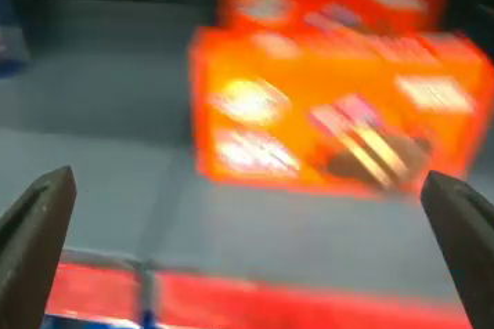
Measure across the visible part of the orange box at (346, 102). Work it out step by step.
Physical span ≈ 11.0 cm
Opposite edges: (344, 191), (348, 36)
Span in the image = √((348 − 344)² + (191 − 36)²) = 155 px
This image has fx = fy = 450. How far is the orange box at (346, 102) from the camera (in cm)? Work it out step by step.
Depth = focal length × physical span ÷ span in the image = 450 × 11.0 ÷ 155 = 31.9 cm
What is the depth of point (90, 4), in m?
0.52
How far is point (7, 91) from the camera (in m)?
0.46
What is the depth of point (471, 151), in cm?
36.9
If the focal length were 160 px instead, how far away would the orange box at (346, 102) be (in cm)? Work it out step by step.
Depth = focal length × physical span ÷ span in the image = 160 × 11.0 ÷ 155 = 11.4 cm
